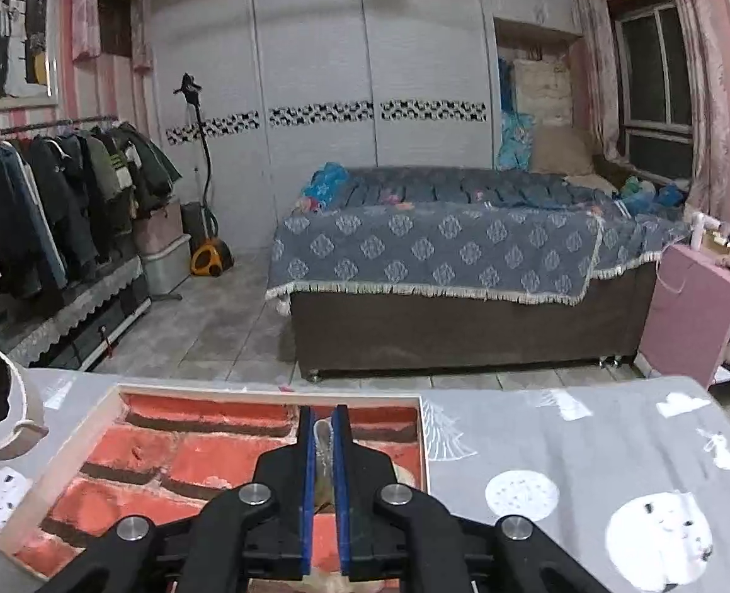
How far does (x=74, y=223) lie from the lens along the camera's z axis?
139.6cm

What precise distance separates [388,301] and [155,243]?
1.919m

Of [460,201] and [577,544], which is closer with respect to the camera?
[577,544]

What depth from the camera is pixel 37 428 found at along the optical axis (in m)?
0.150

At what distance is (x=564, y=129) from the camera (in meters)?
2.939

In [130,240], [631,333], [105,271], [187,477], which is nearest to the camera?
[187,477]

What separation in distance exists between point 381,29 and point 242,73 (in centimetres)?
123.0

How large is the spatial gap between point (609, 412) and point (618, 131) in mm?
3188

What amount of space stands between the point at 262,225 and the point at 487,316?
2.447 m

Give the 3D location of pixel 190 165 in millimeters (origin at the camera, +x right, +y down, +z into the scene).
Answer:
(-1536, -1217, 3122)

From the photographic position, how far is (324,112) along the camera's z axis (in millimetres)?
3001

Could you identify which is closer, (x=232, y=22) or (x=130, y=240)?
(x=130, y=240)

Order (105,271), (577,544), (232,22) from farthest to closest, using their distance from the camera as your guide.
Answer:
(232,22), (105,271), (577,544)

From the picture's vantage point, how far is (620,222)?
133.9 cm

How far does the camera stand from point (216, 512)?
0.211 ft

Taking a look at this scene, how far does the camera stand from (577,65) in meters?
2.726

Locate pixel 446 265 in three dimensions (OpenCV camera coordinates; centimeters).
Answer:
(29.6, -11.5, 139.2)

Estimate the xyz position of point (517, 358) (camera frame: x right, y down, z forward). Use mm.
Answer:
(661, 255, 1571)

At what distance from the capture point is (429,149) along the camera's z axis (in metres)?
3.113

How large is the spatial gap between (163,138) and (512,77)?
3188 millimetres

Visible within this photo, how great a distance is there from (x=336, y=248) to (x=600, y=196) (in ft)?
6.329

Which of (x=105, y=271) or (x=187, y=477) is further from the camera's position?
(x=105, y=271)

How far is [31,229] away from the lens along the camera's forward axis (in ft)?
3.807
